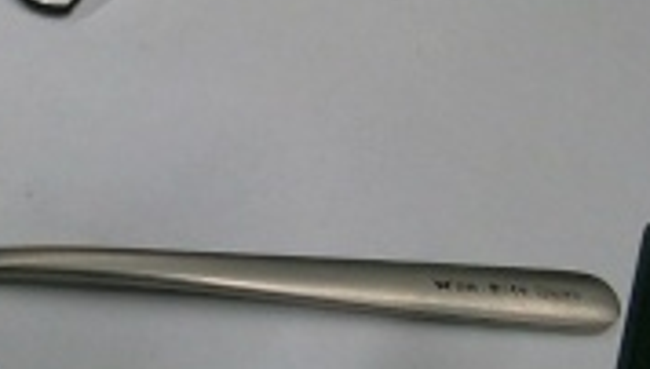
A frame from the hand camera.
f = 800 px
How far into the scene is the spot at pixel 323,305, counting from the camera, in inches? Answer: 5.8 in
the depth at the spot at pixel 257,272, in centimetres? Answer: 14.7 cm
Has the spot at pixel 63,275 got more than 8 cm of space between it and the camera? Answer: yes
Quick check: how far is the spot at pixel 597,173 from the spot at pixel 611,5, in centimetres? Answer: 7.0 cm
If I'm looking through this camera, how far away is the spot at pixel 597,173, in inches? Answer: 7.6 in
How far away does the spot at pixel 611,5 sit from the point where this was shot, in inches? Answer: 9.5 in
